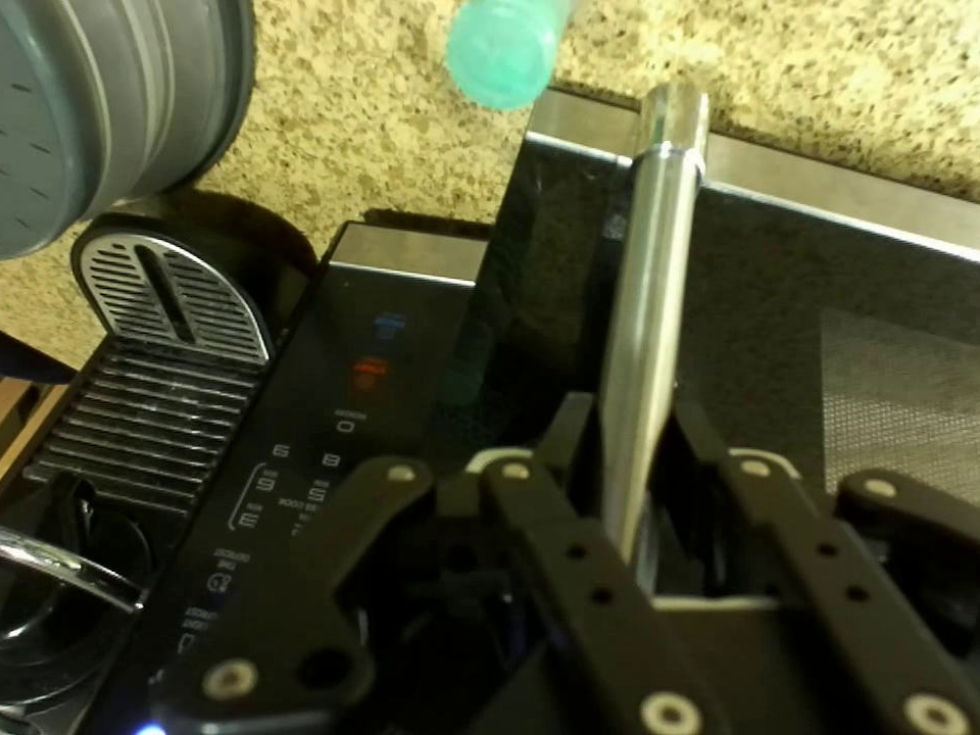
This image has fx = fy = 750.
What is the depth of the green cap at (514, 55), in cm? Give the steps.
Physical span ≈ 2.3 cm
Edges: (446, 55), (556, 55)
Apparent span = 556 − 446 = 110 px
Distance = focal length × physical span / apparent span = 750 × 2.3 / 110 = 15.7 cm
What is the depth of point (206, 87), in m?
0.293
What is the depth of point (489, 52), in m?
0.156
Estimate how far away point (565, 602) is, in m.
0.089
